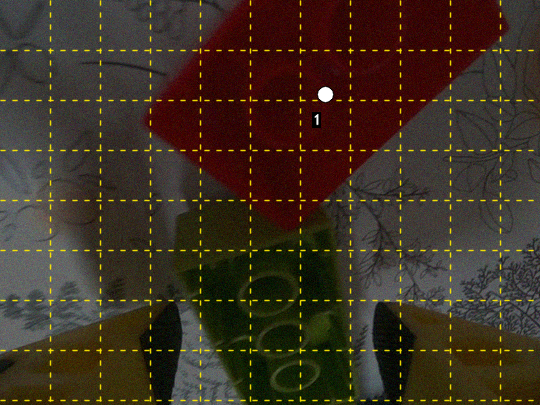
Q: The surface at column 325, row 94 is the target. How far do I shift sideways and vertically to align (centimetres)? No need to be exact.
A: About 1 cm right and 6 cm up.
